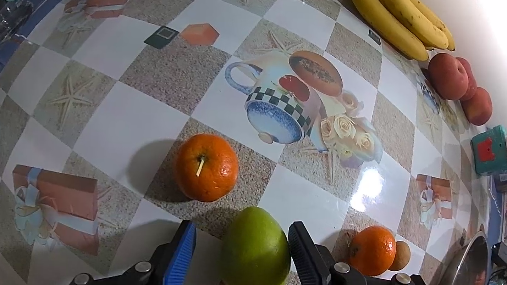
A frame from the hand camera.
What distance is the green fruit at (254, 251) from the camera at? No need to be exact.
10 centimetres.
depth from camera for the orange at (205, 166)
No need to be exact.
11 centimetres.
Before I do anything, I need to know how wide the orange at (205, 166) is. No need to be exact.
3 centimetres.
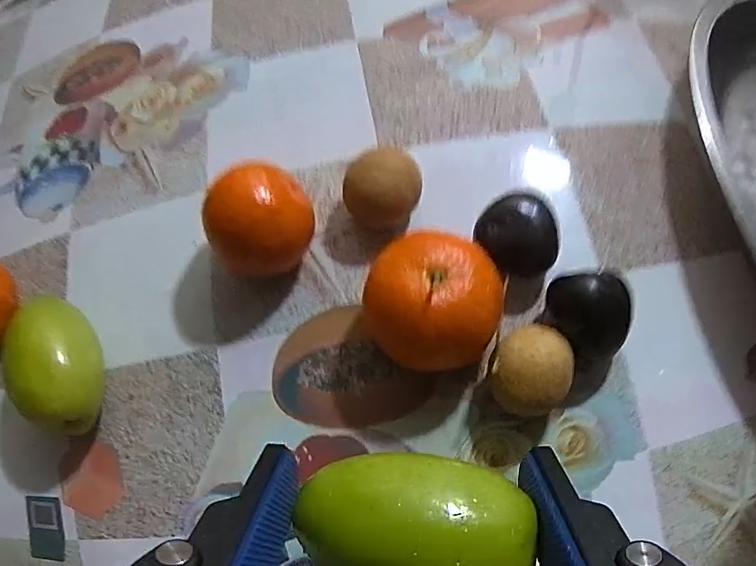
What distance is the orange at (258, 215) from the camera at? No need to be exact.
14 centimetres.
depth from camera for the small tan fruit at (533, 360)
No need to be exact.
14 centimetres.
